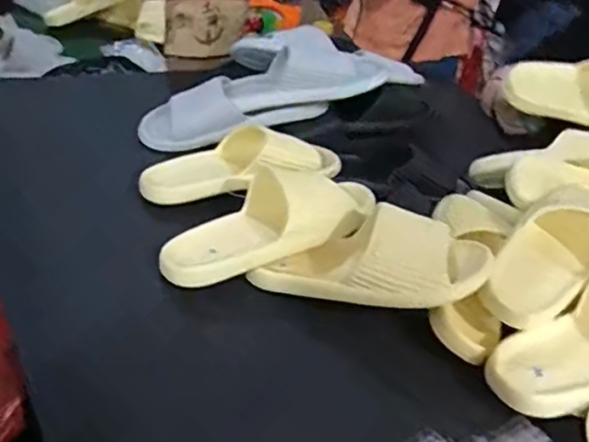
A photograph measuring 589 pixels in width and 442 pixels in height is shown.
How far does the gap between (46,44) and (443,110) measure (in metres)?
0.840

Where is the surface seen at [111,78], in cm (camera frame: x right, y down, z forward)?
(-33.1, -25.8, 109.9)

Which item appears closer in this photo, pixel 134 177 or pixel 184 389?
pixel 184 389

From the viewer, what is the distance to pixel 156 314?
2.134 ft

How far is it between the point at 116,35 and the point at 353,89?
828 millimetres

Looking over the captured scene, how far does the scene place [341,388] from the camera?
0.650m

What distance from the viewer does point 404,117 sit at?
3.248 feet

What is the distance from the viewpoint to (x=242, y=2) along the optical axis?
1155 millimetres

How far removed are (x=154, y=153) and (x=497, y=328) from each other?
1.659 ft

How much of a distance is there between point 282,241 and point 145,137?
0.334 m

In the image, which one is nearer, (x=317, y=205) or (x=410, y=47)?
(x=317, y=205)

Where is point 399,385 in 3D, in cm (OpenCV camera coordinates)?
(10.7, 16.9, 63.6)

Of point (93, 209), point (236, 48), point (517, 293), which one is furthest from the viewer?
point (236, 48)

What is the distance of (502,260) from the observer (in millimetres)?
640

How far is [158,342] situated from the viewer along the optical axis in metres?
0.649

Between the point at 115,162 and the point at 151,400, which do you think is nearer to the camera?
the point at 151,400

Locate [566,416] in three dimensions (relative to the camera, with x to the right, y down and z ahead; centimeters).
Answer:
(23.7, 17.1, 55.0)

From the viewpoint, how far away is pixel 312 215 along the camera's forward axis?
0.657 m

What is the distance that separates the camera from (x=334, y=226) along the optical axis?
0.680 meters

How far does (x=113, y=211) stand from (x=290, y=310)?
26.0 cm

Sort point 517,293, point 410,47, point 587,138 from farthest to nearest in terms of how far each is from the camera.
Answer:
point 410,47 → point 587,138 → point 517,293

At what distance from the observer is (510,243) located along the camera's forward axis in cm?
65.2

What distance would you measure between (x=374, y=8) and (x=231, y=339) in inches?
43.65
